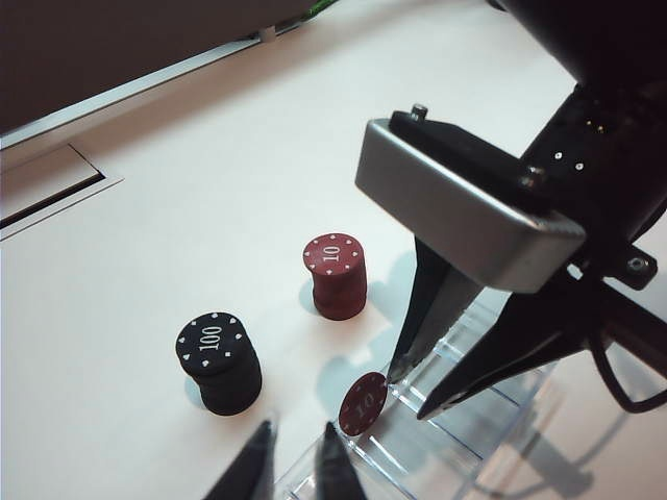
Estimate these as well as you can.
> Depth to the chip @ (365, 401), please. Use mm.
~268 mm.
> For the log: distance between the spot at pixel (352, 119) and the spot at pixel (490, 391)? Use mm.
~342 mm.
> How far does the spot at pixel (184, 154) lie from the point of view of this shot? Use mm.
~496 mm.
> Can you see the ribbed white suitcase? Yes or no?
No.
